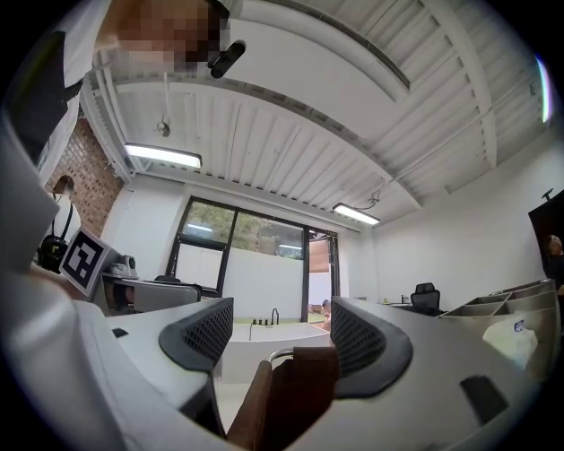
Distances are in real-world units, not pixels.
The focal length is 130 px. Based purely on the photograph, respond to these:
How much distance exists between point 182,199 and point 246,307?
237.9 cm

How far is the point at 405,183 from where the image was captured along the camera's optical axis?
1973 millimetres

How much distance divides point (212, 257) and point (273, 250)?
123.9 cm

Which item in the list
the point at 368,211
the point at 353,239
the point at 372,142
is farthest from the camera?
the point at 353,239

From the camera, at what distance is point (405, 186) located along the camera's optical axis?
196.7 centimetres

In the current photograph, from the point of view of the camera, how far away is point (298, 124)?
1287 mm

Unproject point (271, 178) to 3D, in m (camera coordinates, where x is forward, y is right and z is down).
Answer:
(2.355, -0.194, -0.841)

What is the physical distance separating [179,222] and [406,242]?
16.195 ft

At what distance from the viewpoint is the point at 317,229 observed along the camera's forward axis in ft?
11.801

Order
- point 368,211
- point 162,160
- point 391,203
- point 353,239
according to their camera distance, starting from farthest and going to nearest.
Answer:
point 353,239
point 368,211
point 391,203
point 162,160

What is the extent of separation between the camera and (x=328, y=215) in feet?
10.566

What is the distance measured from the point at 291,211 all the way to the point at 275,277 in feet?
4.815

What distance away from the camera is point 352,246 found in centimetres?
347.2

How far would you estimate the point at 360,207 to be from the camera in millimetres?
2904

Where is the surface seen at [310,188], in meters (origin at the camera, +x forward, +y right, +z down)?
(2.523, 0.552, -0.710)

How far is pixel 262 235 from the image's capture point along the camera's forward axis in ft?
9.535

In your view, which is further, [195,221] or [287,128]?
[195,221]

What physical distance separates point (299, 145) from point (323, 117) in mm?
487

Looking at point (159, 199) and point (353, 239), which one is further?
point (353, 239)

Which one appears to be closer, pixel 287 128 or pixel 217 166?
pixel 287 128

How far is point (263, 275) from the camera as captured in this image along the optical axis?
2.613 metres

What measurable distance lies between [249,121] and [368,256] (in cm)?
396.7

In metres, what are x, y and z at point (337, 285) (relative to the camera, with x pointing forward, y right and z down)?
(3.227, 1.459, 1.577)
